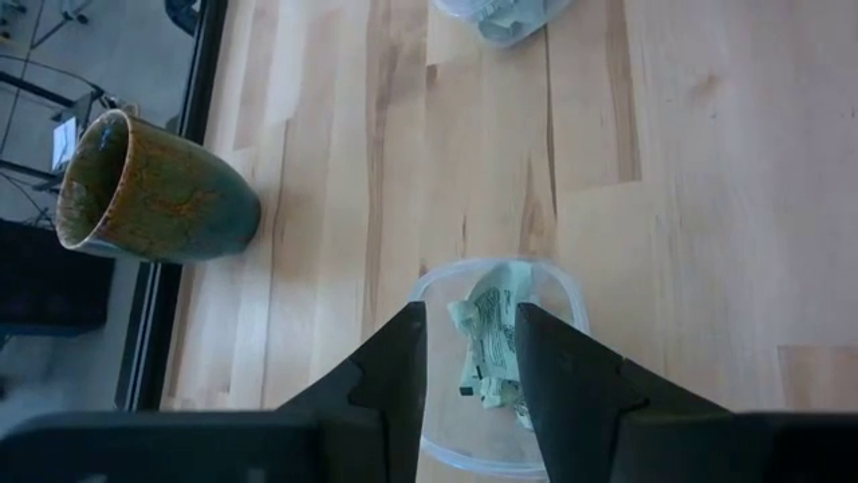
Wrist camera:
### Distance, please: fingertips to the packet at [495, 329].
approx 10.1 cm

